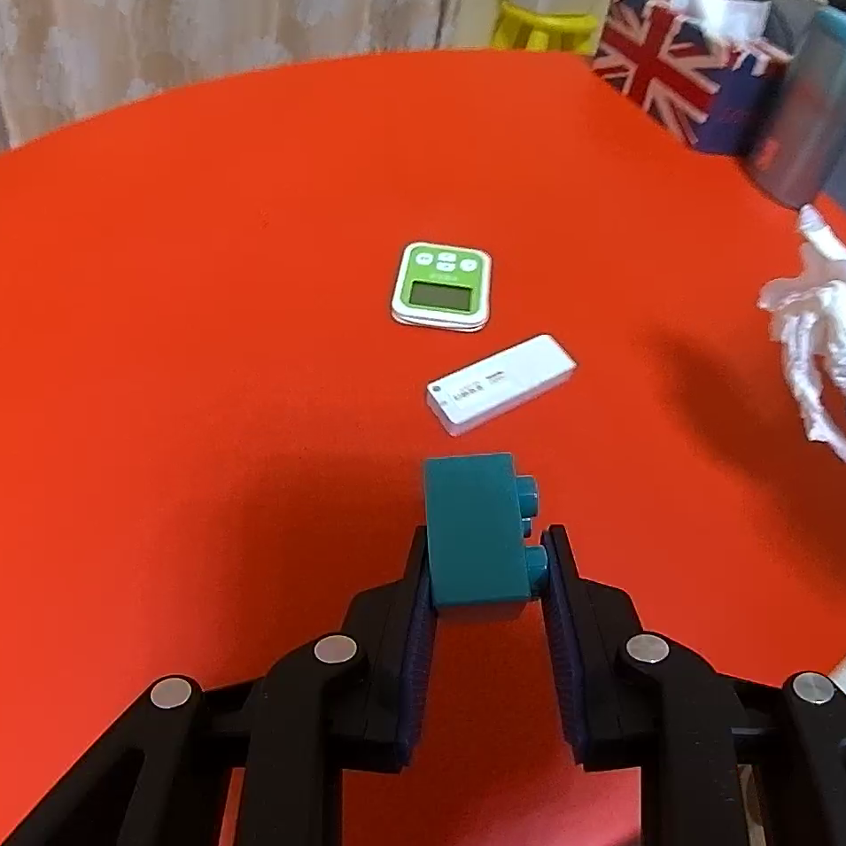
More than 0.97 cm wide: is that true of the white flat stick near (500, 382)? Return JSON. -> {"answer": true}
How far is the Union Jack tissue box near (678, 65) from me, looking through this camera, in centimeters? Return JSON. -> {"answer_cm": 34.7}
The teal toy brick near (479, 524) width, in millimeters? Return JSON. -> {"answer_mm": 20}
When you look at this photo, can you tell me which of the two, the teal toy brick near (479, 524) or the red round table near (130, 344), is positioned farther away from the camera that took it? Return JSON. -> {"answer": "red round table"}
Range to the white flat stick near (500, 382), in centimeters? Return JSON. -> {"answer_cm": 20.3}
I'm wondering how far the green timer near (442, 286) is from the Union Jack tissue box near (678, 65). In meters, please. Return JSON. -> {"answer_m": 0.299}
